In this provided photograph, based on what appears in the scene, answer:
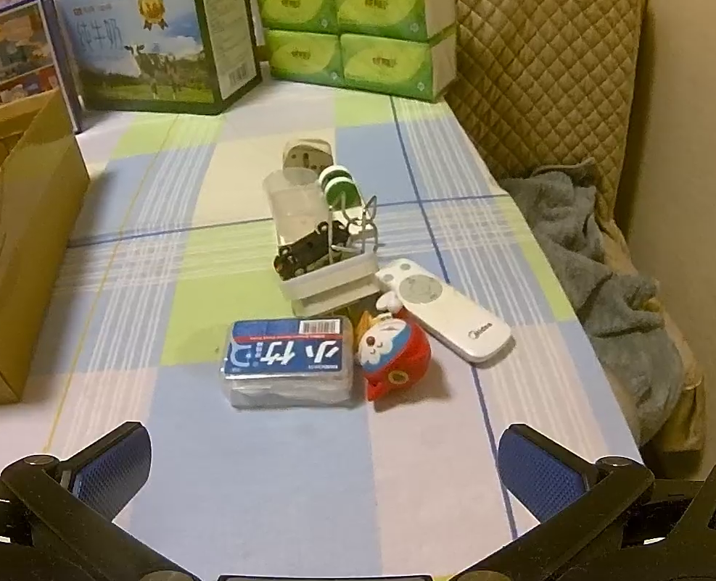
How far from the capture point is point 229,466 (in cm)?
31.8

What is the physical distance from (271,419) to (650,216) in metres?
0.936

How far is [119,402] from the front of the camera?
0.356m

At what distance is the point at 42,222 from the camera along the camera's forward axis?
44.1 centimetres

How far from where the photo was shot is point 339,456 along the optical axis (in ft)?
1.051

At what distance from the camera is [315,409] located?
34.8 cm

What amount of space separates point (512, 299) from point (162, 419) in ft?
0.894

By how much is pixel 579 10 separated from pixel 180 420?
2.783 feet

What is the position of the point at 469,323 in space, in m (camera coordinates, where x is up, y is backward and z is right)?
(-0.023, -0.378, 0.079)

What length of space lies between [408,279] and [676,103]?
75.4 cm

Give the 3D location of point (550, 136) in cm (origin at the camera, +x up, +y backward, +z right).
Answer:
(27.2, -89.6, 34.4)

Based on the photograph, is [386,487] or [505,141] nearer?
[386,487]

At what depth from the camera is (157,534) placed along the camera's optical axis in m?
0.282

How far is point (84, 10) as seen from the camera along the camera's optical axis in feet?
2.087

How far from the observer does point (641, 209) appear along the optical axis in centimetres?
100.4

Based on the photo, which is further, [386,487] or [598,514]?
[386,487]

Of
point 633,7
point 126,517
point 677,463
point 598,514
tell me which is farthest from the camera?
point 677,463

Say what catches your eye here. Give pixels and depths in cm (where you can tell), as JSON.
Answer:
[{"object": "clear rectangular tray", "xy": [301, 203]}, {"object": "small black toy car", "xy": [308, 252], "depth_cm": 44.3}, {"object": "bent wire stand", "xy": [363, 225]}, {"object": "white lidded plastic container", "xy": [326, 287], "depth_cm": 36.4}, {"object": "white plug adapter", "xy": [305, 158], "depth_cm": 52.5}, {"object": "white remote control", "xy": [442, 319], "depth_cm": 38.0}]
